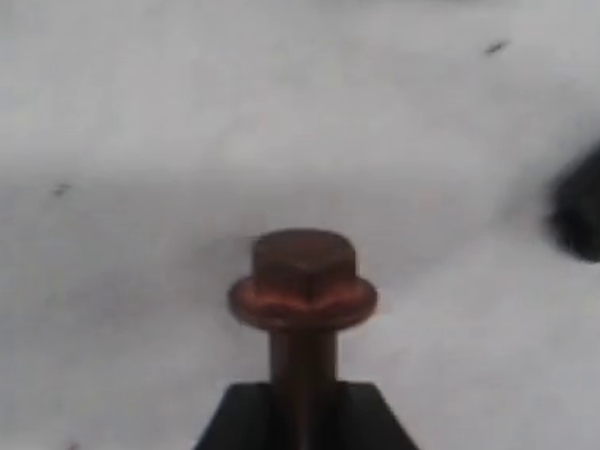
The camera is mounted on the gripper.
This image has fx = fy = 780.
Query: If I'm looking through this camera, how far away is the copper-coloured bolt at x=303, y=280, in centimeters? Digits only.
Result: 9.8
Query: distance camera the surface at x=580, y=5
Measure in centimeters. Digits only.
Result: 17.0
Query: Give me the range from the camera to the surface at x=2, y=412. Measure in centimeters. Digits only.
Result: 13.6
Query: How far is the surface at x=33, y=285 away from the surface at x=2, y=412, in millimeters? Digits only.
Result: 23
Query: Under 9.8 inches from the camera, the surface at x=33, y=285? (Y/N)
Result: Y
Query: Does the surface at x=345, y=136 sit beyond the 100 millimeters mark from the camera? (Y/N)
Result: Y
